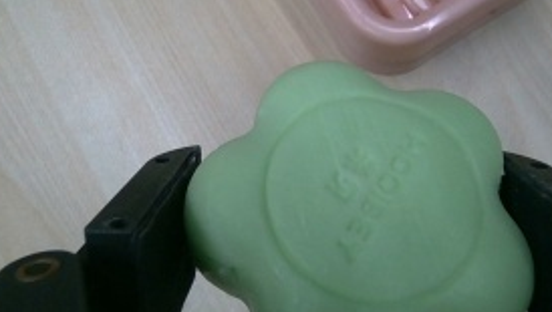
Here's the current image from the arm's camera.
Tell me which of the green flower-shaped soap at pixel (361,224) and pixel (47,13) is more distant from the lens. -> Pixel (47,13).
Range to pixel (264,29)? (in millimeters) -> Around 173 mm.
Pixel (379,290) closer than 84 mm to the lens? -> Yes.
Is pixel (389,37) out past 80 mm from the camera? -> Yes.
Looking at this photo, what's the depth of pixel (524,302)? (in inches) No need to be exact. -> Around 3 in.
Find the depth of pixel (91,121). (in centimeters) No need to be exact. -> Around 18 cm.
